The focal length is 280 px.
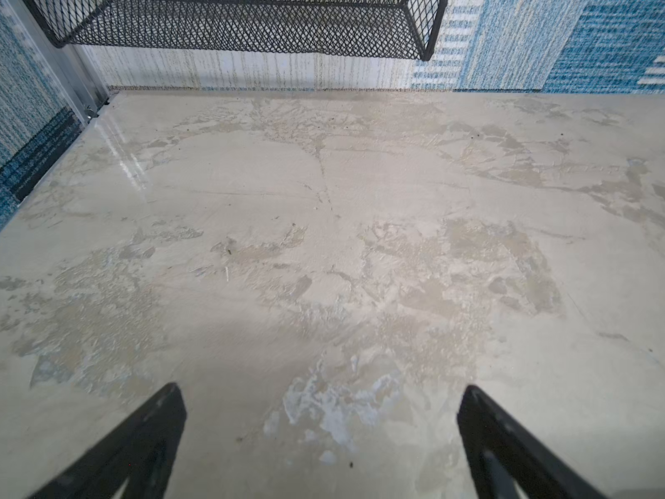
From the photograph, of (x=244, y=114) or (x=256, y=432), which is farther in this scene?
(x=244, y=114)

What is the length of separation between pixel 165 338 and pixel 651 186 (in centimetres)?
43.7

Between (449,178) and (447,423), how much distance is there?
199 mm

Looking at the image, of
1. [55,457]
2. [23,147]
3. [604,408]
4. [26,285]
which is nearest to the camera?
[55,457]

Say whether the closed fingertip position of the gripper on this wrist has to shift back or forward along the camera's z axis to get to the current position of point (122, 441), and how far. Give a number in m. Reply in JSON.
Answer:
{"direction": "back", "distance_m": 0.027}

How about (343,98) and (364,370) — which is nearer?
(364,370)

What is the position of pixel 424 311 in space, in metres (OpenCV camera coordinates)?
(0.061, 0.038, 0.191)

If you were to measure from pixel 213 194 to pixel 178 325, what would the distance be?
11.4cm

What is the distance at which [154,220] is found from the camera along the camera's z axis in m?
0.23

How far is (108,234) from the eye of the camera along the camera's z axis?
215 mm

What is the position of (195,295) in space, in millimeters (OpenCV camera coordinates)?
(-94, 29, 189)

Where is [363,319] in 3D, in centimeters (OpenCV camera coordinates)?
(2.0, 4.2, 18.6)

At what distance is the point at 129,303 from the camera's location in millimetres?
183

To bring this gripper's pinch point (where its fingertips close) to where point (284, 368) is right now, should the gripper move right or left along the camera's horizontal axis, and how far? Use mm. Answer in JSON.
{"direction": "left", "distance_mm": 25}

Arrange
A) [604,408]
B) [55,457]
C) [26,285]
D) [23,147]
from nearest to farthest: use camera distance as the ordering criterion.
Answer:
[55,457]
[604,408]
[26,285]
[23,147]

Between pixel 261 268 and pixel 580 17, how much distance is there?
48.5 centimetres

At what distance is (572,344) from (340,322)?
0.485 ft

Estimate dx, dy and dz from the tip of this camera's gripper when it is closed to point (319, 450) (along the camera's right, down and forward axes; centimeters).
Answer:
(-0.3, 4.7, 4.9)

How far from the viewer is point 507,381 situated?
16.9cm

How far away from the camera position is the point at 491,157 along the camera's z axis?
0.29 metres

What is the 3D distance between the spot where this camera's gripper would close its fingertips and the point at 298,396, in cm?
7.0

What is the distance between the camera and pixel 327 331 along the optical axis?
180 mm

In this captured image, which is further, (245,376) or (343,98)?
(343,98)

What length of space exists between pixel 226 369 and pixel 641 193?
38.7 centimetres

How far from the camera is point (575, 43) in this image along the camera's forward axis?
0.37 metres

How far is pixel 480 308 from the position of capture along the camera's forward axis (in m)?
0.20

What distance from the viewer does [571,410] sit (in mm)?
162
